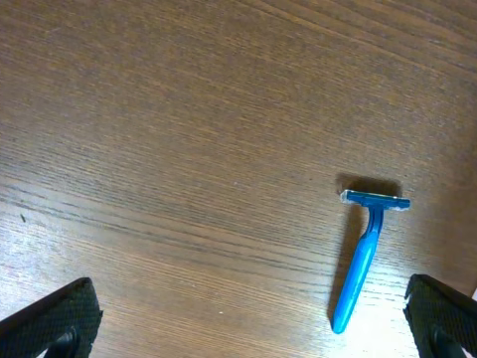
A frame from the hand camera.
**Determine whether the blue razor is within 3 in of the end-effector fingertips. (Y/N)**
N

